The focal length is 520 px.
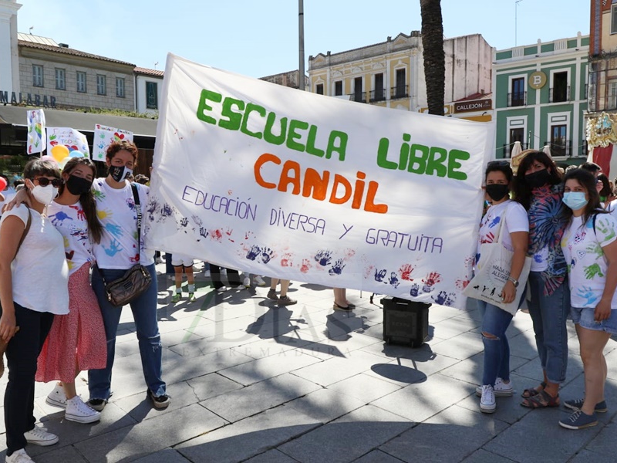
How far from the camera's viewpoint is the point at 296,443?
317 cm

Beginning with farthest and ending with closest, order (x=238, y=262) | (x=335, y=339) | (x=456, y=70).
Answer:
(x=456, y=70) > (x=335, y=339) > (x=238, y=262)

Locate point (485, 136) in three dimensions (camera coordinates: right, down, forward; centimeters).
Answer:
(120, -65, 354)

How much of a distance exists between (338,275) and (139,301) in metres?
1.38

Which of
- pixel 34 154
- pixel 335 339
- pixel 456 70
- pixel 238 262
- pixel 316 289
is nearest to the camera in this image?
pixel 238 262

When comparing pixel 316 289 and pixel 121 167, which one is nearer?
pixel 121 167

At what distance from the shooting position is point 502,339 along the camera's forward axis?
3.79 m

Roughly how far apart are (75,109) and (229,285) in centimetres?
1346

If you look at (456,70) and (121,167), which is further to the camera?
(456,70)

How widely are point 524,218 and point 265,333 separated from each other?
315 cm

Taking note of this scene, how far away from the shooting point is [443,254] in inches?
139

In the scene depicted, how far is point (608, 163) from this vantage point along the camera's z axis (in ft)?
63.7

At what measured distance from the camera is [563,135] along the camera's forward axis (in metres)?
31.7

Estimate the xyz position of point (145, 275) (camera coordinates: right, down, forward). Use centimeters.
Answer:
(-109, 29, 353)

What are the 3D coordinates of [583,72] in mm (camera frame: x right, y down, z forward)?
(16185, -9329, 30560)

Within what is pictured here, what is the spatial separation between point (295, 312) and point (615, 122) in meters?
19.2

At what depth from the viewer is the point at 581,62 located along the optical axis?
1204 inches

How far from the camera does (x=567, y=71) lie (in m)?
31.2

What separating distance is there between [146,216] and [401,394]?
2259 mm

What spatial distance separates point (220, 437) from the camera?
3.24 meters

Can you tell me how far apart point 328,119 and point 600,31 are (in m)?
30.8

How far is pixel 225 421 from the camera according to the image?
346cm

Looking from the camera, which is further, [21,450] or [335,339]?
[335,339]
